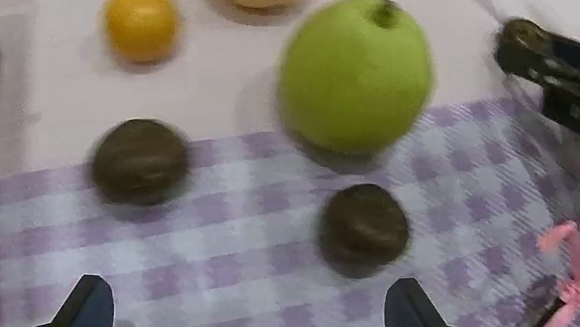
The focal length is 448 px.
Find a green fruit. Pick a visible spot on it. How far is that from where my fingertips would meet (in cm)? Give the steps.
Where the fingertips would meet: pixel (245, 280), depth ≈ 13.1 cm
Green fruit: pixel (353, 74), depth ≈ 16.2 cm
Ahead = object depth − fingertip depth = 16.2 − 13.1 = 3.1 cm
Right of the fingertips ≈ 4.0 cm
Down from the fingertips ≈ -6.8 cm
Straight-line distance = √(ahead² + right² + down²) = √(3.1² + 4.0² + (-6.8)²) = 8.5 cm
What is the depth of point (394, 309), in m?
0.11
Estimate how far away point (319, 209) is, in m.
0.19
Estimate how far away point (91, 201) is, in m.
0.18
